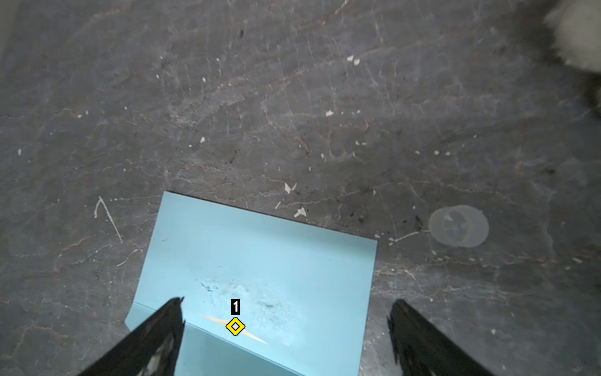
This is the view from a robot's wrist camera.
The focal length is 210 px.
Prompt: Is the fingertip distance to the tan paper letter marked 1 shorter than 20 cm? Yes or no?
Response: Yes

